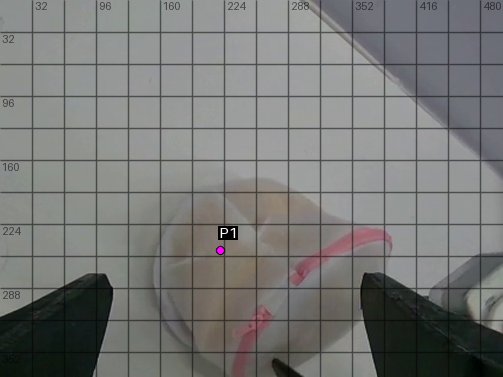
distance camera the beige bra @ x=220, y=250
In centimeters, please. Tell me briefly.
The beige bra @ x=220, y=250 is at a depth of 33.0 cm.
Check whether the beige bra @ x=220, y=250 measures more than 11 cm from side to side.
yes
